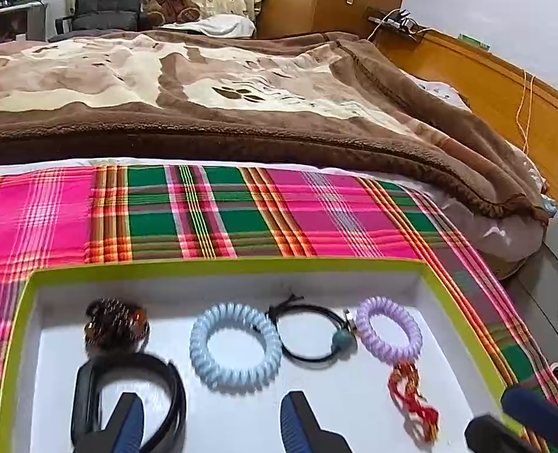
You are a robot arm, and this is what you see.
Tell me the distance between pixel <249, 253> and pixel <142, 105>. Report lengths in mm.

about 465 mm

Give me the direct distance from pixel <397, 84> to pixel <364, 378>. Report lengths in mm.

about 1273 mm

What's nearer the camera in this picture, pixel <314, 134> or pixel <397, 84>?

pixel <314, 134>

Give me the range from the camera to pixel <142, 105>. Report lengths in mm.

about 605 mm

